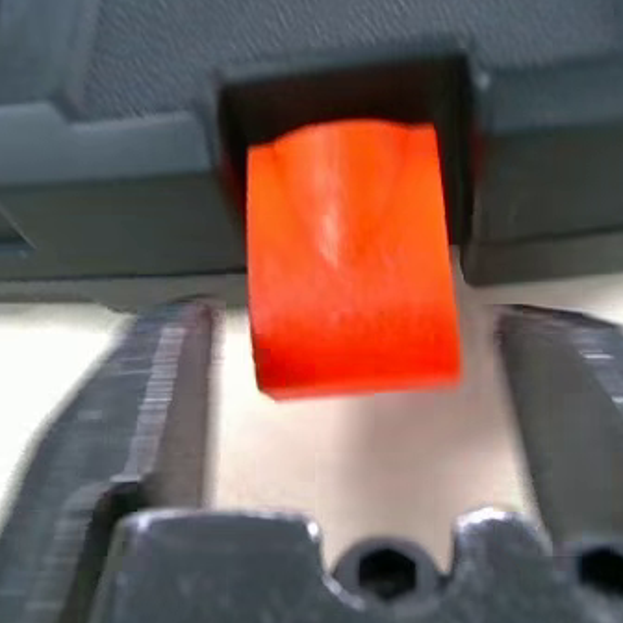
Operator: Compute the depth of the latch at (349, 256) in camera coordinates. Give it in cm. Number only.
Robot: 9.9
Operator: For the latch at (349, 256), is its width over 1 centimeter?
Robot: yes
